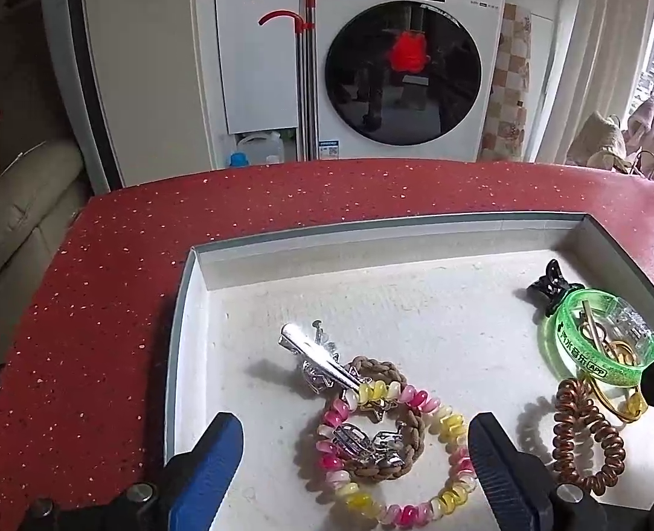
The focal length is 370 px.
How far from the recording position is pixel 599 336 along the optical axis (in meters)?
0.182

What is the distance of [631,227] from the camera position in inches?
11.74

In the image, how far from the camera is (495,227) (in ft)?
0.786

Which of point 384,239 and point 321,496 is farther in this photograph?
point 384,239

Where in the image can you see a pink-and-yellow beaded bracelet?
(412, 469)

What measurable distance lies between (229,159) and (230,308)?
983 millimetres

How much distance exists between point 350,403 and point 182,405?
0.075 m

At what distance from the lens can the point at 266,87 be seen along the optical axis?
1.063 meters

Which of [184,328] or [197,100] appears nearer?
[184,328]

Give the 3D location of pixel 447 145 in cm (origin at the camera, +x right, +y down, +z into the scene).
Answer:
(40.9, -43.2, 121.2)

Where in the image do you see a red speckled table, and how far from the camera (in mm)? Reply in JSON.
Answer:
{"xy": [49, 390], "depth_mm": 179}

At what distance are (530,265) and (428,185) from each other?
0.129 meters

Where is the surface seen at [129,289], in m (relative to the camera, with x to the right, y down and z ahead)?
(-0.143, 0.013, 0.243)

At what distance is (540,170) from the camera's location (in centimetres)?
37.7

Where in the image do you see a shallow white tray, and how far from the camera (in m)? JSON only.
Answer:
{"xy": [194, 330], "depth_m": 0.190}

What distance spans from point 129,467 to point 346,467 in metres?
0.110

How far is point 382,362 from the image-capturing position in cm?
17.5

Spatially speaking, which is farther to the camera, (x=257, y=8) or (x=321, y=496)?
(x=257, y=8)

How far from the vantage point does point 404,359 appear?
0.186m

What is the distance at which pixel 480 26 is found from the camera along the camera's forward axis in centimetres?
92.8

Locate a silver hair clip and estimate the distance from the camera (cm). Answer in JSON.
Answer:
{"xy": [312, 354], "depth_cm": 16.7}
